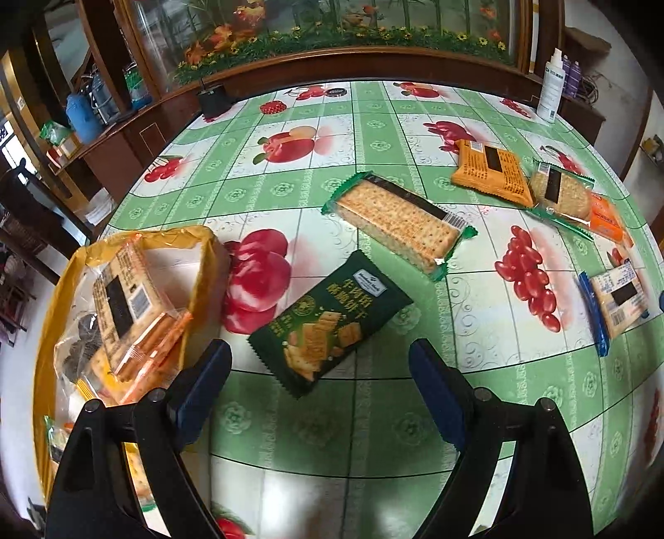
> Is the surface at (x=130, y=111) or is the surface at (x=385, y=107) the farther one from the camera? Answer in JSON.
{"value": "surface at (x=130, y=111)"}
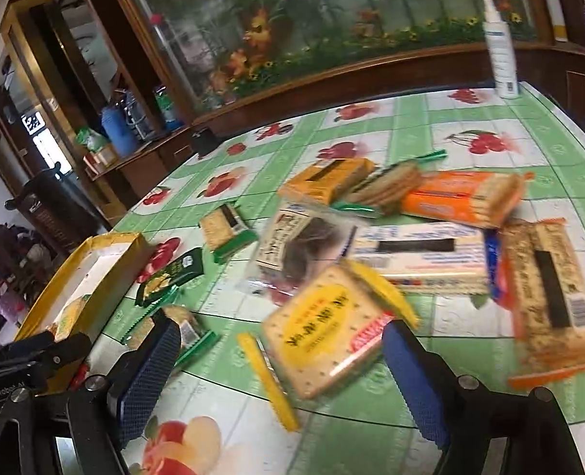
> Is the surface at (x=293, y=77) or is the surface at (x=509, y=166) the farther one from the camera? Answer in JSON.
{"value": "surface at (x=293, y=77)"}
